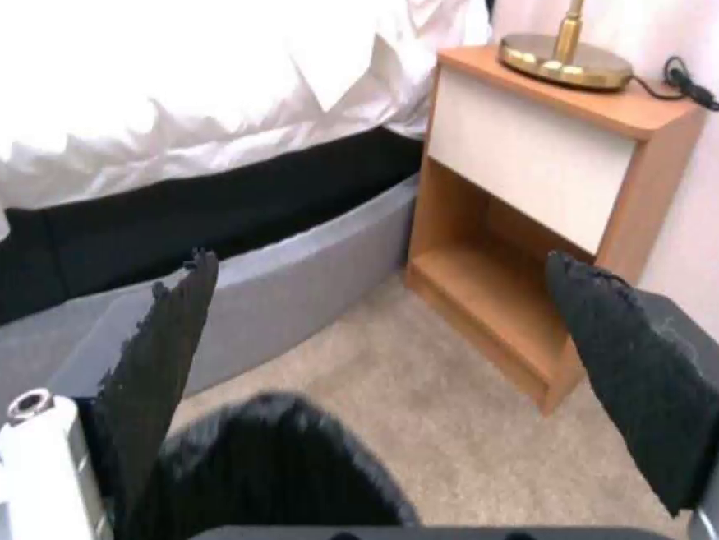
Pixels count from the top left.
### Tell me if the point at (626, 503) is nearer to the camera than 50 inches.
yep

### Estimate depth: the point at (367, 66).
23.3 inches

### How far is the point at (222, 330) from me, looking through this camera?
27.4 inches

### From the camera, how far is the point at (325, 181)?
31.0 inches

